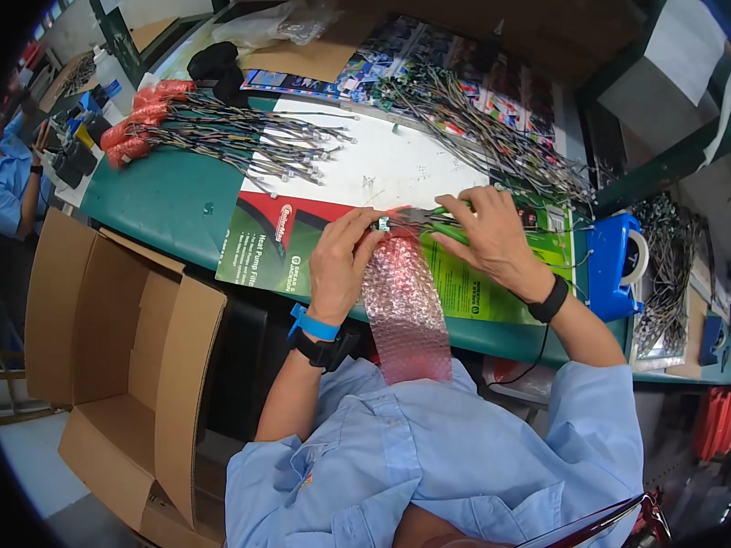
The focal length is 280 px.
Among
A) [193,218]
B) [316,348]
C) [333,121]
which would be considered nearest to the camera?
[316,348]

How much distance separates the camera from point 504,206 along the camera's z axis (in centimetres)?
28.8

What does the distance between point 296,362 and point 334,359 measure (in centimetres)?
6.0

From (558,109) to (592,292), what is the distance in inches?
16.88

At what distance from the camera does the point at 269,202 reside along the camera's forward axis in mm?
381

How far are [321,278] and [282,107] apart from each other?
32.4 centimetres

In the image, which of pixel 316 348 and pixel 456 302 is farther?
pixel 456 302

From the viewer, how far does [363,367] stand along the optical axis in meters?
0.487

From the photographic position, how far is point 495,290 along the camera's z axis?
1.306 feet

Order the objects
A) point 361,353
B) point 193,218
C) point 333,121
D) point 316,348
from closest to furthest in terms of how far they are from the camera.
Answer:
point 316,348 < point 193,218 < point 333,121 < point 361,353

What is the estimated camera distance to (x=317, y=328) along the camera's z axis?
12.90 inches

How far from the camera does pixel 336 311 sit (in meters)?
0.321

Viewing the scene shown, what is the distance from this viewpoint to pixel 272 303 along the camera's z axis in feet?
2.119

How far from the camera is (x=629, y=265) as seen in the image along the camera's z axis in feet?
1.121

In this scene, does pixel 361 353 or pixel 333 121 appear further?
pixel 361 353

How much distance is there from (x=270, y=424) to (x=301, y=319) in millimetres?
149

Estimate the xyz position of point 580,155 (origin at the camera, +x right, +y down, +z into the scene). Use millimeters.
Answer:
(462, -263, 436)

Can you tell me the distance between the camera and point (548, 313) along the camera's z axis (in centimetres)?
27.4

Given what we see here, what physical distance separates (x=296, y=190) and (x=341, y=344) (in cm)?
22.6

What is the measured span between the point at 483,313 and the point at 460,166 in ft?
0.800

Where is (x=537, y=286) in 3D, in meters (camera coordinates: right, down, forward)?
(0.194, 0.015, 0.274)

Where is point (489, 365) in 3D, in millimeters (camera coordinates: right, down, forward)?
(346, 264, 713)

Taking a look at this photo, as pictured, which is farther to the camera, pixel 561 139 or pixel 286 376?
pixel 561 139
